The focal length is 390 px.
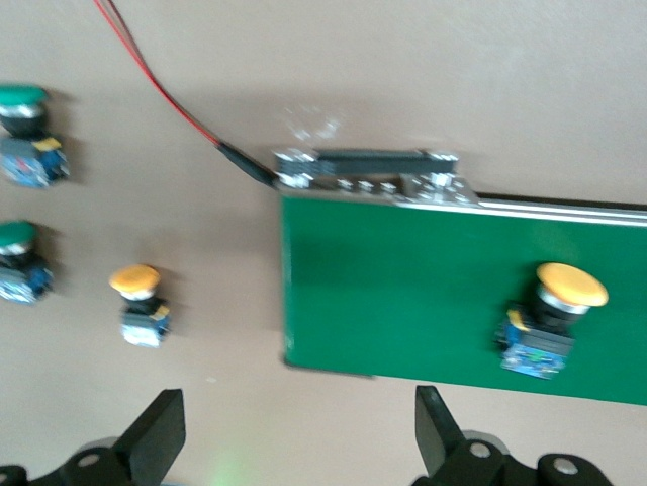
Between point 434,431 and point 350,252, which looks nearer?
point 434,431

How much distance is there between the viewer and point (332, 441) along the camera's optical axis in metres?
0.471

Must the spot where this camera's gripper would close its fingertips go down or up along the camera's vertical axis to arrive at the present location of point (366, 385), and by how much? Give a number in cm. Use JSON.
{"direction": "down", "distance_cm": 8.7}

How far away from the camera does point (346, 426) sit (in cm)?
45.7

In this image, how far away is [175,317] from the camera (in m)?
0.412

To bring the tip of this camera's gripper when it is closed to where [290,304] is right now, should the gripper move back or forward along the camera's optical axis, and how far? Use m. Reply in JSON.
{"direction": "forward", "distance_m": 0.141}

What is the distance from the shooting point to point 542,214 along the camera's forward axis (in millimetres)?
249

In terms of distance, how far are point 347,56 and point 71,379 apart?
1.581 ft

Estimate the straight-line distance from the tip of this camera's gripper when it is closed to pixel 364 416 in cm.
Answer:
31.5

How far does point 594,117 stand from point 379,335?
0.225 m

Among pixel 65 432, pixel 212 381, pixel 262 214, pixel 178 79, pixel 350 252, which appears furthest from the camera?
pixel 65 432

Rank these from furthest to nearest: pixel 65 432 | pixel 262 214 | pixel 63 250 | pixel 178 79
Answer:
pixel 65 432
pixel 63 250
pixel 262 214
pixel 178 79

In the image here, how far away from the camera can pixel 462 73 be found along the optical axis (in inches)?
11.00

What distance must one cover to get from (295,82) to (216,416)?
39.1 cm

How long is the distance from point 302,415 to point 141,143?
0.337 metres

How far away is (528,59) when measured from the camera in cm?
27.1

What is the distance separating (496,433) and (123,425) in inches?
18.00

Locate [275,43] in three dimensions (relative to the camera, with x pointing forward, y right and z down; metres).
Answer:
(0.284, -0.037, -0.149)

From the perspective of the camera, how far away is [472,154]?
0.996 ft

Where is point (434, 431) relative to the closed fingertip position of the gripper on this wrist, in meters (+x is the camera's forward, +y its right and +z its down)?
(-0.044, 0.044, -0.005)

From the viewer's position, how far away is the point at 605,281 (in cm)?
26.2

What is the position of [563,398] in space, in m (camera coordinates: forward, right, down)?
(0.402, 0.246, 0.156)

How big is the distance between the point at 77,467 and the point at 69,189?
0.331m

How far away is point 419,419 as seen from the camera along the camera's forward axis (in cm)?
14.5

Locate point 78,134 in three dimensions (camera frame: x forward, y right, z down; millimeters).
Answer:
(333, -213, -97)

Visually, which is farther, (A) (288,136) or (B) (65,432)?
(B) (65,432)

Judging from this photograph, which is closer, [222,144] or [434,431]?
[434,431]
